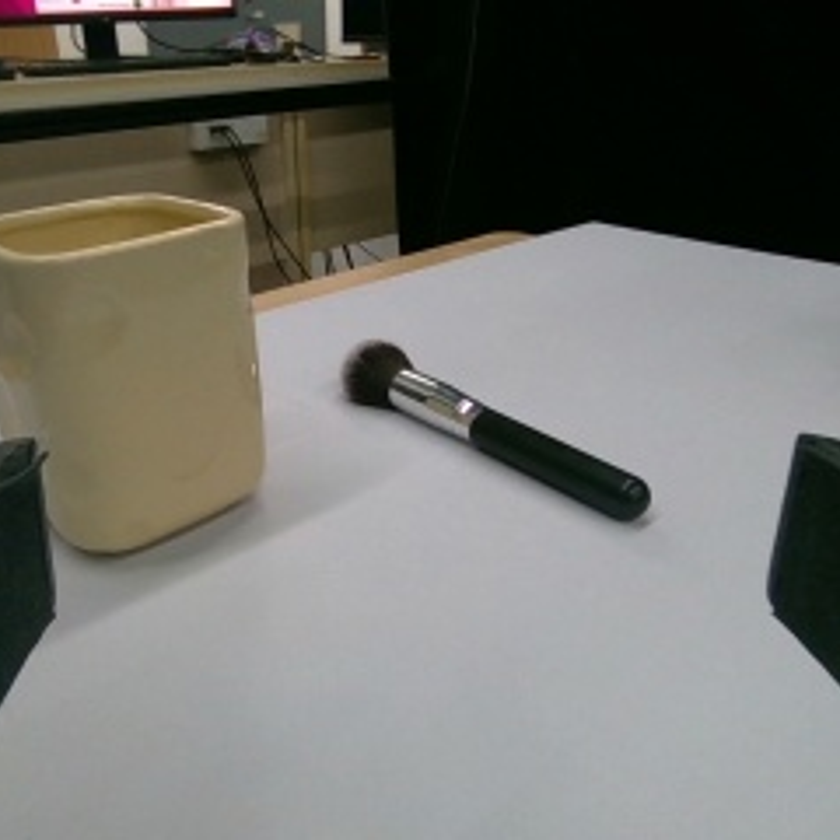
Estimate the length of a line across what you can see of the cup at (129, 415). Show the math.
Physical size ≈ 13.3 cm
Endpoints: (94, 202), (151, 543)
Size in the image = √((151 - 94)² + (543 - 202)²) = 346 px
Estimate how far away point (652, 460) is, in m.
0.317
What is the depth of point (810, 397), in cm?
36.4
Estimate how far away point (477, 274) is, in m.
0.572
